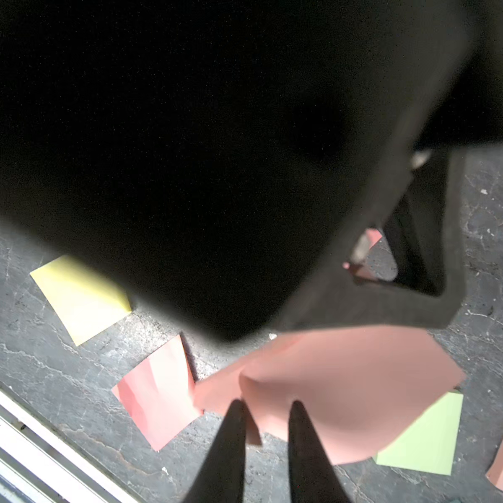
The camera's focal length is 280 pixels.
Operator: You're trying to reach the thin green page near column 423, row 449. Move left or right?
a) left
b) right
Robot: b)
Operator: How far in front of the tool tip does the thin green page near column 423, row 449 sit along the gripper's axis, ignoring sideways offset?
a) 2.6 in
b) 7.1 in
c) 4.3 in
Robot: c)
